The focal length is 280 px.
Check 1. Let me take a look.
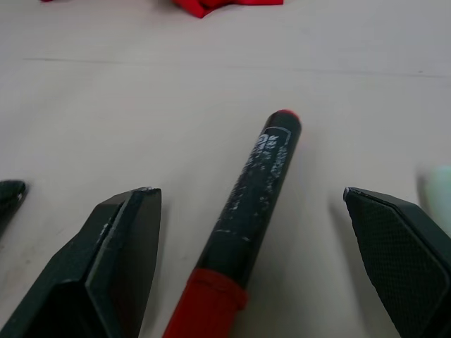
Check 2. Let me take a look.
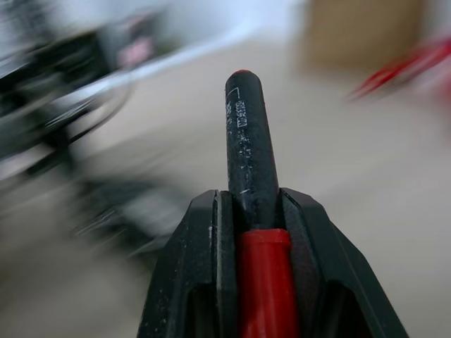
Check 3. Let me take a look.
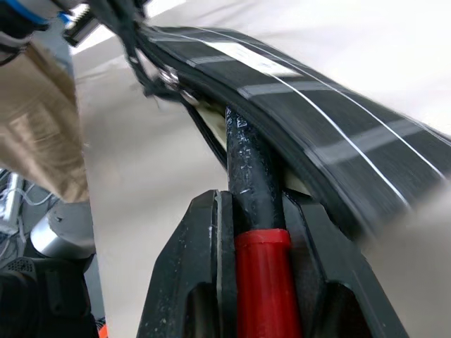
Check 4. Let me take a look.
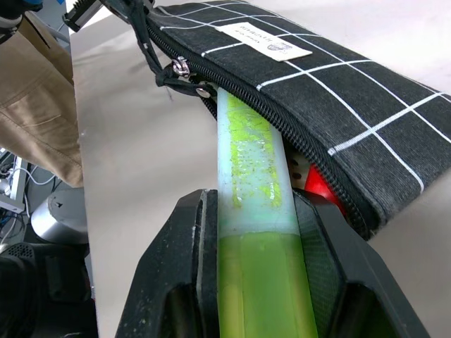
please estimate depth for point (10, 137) 608 mm
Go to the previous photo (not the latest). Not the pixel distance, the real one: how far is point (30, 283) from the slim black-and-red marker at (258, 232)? 298 mm
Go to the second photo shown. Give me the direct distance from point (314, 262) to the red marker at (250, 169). 37 mm
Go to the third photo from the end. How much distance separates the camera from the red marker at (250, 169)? 90 mm
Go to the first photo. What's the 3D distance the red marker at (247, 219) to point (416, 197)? 78 mm
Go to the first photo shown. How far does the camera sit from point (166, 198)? 123 mm
